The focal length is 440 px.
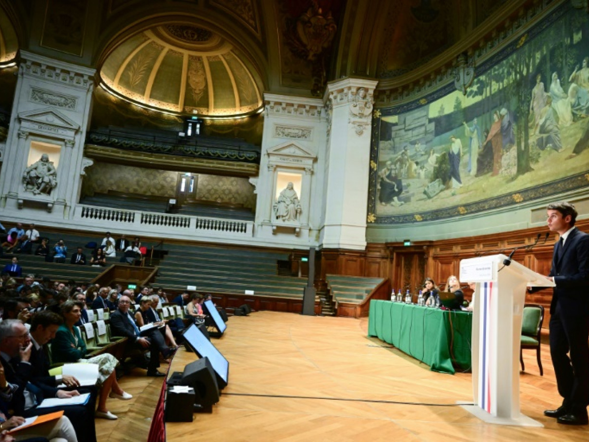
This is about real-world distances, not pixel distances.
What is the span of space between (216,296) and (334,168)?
20.1 feet

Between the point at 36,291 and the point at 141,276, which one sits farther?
the point at 141,276

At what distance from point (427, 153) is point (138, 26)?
12.4 meters

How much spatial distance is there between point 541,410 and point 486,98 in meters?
9.73

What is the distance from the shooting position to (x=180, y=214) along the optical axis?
17592 mm

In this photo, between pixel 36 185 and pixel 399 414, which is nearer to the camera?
pixel 399 414

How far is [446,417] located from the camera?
292 cm

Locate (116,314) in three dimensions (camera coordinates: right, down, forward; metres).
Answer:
(-2.14, 1.13, 5.34)

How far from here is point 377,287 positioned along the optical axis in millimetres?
13283

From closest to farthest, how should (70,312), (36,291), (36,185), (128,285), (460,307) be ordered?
(70,312)
(460,307)
(36,291)
(128,285)
(36,185)

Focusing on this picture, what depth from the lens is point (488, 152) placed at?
35.5 ft

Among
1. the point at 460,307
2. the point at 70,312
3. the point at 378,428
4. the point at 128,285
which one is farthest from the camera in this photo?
the point at 128,285

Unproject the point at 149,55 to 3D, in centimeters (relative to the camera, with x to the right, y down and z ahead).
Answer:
(-668, -763, 2038)

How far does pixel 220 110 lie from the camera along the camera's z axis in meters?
21.8

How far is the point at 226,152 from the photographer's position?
18815 mm

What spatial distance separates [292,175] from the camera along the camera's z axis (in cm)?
1751

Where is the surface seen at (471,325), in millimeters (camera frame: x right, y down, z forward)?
(1914, 1131, 4698)

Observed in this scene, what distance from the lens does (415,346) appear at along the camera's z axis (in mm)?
5478

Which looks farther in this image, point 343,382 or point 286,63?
point 286,63

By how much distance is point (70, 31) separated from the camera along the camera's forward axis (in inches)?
648

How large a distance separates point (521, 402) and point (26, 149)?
55.6 feet

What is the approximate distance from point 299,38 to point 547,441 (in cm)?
1686

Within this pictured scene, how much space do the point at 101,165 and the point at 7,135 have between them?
478cm
